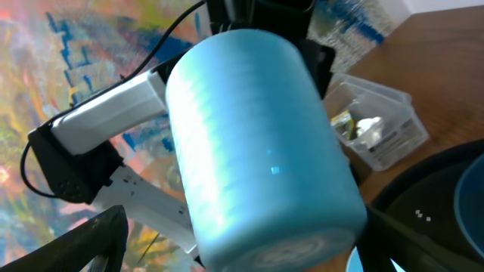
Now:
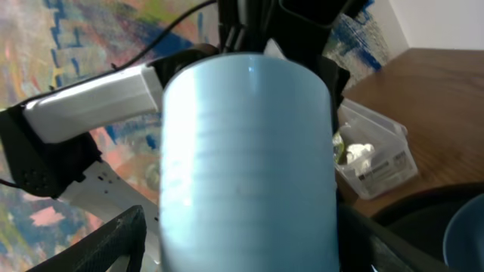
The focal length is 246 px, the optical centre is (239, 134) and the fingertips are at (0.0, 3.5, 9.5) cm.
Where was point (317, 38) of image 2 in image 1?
[299, 22]
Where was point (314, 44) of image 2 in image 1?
[298, 28]
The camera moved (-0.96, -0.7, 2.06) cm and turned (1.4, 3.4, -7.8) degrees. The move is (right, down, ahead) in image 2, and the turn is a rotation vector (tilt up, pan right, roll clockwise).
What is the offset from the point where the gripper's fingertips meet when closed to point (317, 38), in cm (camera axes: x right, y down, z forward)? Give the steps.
Same point in image 1: (299, 22)
Lens distortion: small
Without the rotation = (299, 22) rotated by (-1.4, -3.4, 7.8) degrees = (297, 39)
Shift in x = 297 - 317 = -20 px
Pixels from centre = 297 - 239 = 58 px
Depth = (focal length * move right - pixels from centre * move ahead) / shift = (246 * (-0.96) - 58 * 2.06) / (-20) = (-236.16 - 119.48) / (-20) = -355.64 / (-20) = 17.8 cm
Right of the camera = (x - centre x) * depth / focal length = (317 - 239) * 17.8 / 246 = 5.6 cm
Down from the camera = (y - centre y) * depth / focal length = (38 - 134) * 17.8 / 246 = -6.9 cm
From the fingertips = (right, down, depth) - fingertips = (5.6, -6.9, 17.8) - (0.0, 3.5, 9.5) = (5.6, -10.4, 8.3) cm
Between the fingers? no
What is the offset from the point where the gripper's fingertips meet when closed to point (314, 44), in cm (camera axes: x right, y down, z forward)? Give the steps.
Same point in image 1: (298, 28)
Lens distortion: small
Without the rotation = (298, 28) rotated by (-1.4, -3.4, 7.8) degrees = (295, 44)
Shift in x = 295 - 314 = -19 px
Pixels from centre = 295 - 239 = 56 px
Depth = (focal length * move right - pixels from centre * move ahead) / shift = (246 * (-0.96) - 56 * 2.06) / (-19) = (-236.16 - 115.36) / (-19) = -351.52 / (-19) = 18.5 cm
Right of the camera = (x - centre x) * depth / focal length = (314 - 239) * 18.5 / 246 = 5.6 cm
Down from the camera = (y - centre y) * depth / focal length = (44 - 134) * 18.5 / 246 = -6.8 cm
From the fingertips = (right, down, depth) - fingertips = (5.6, -6.8, 18.5) - (0.0, 3.5, 9.5) = (5.6, -10.3, 9.0) cm
Between the fingers? no
